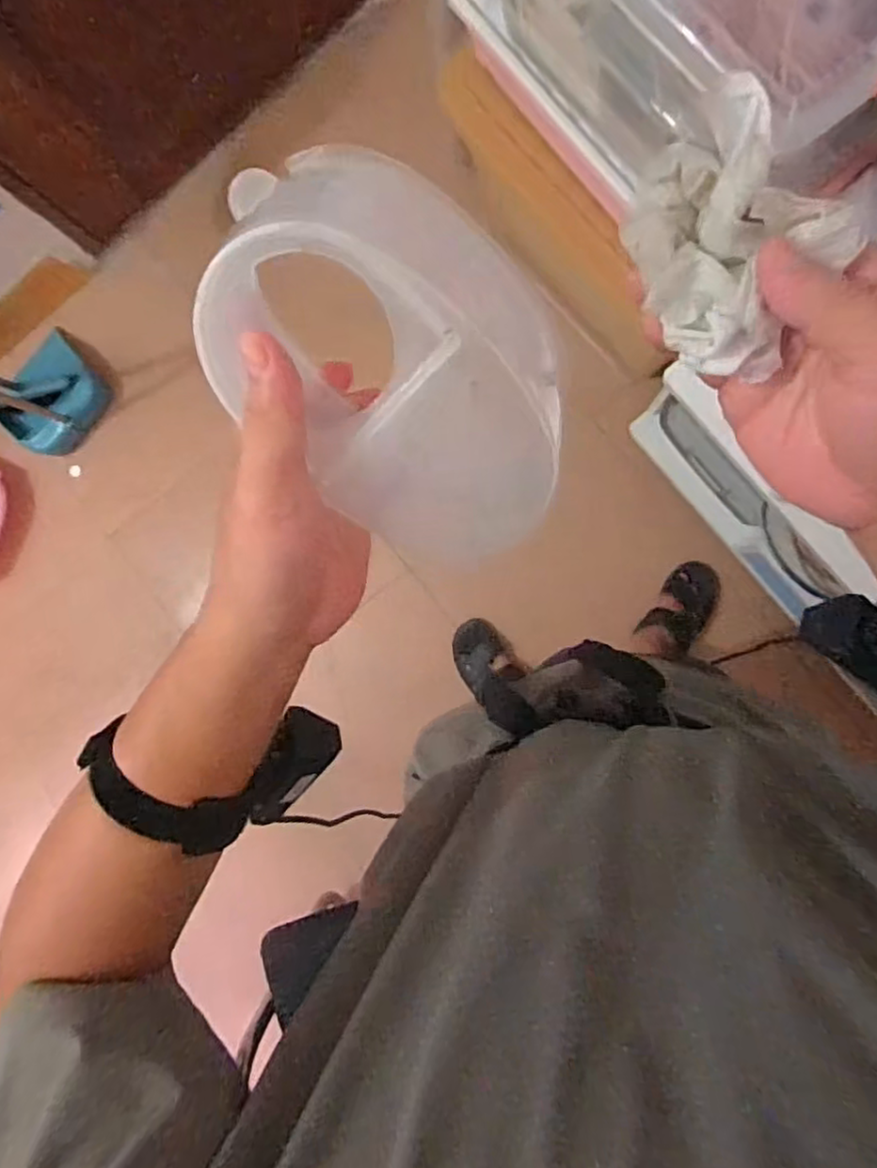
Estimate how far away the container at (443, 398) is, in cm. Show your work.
Opposite edges: (401, 162), (404, 554)
Real size ≈ 14.9 cm
Apparent size = √((404 - 401)² + (554 - 162)²) = 392 px
Focal length ≈ 670 px
Depth = focal length × real size / apparent size = 670 × 14.9 / 392 = 25.5 cm
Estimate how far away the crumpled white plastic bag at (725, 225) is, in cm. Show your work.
Opposite edges: (733, 72), (760, 381)
Real size ≈ 11.3 cm
Apparent size = √((760 - 733)² + (381 - 72)²) = 310 px
Depth = focal length × real size / apparent size = 670 × 11.3 / 310 = 24.4 cm
